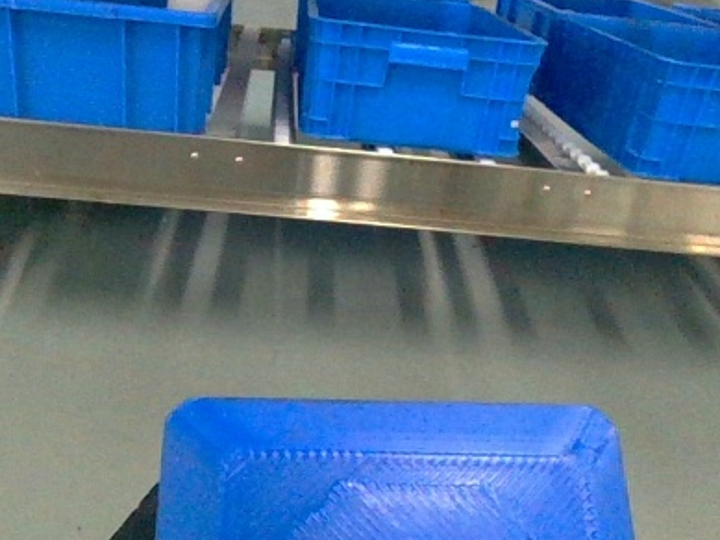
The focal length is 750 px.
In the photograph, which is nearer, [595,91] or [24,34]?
[24,34]

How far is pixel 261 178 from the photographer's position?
0.991m

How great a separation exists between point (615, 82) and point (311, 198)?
0.517 meters

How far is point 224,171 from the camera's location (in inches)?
38.68

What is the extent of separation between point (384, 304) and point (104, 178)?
1.857 ft

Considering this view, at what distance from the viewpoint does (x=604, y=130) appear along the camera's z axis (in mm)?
1214

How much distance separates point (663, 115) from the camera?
1071 mm

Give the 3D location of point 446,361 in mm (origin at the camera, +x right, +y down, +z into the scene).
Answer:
(141, 153, 1242)

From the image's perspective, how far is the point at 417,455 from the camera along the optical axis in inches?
2.64

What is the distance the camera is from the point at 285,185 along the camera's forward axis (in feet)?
3.276

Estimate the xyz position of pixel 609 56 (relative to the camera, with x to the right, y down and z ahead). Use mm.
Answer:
(384, -330, 1208)

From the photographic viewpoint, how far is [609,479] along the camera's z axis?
68 mm

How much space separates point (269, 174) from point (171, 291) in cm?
40.5

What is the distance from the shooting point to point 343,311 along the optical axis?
1318mm

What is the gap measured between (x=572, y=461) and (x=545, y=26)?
1.530 m

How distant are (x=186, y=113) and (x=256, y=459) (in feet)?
3.108

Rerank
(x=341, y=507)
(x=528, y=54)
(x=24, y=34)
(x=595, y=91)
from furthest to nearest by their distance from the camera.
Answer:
(x=595, y=91)
(x=528, y=54)
(x=24, y=34)
(x=341, y=507)

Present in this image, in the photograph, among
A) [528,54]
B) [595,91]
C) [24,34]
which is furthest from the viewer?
[595,91]

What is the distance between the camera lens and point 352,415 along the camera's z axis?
0.226 ft

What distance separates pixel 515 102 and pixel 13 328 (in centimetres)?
83.7

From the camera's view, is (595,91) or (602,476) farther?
(595,91)

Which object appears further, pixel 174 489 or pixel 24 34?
pixel 24 34

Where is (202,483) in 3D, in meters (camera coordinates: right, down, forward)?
(-0.014, 0.019, 0.064)
